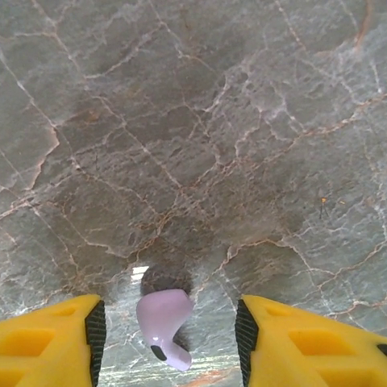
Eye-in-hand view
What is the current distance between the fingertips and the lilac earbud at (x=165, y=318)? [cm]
Approximately 0.5 centimetres.
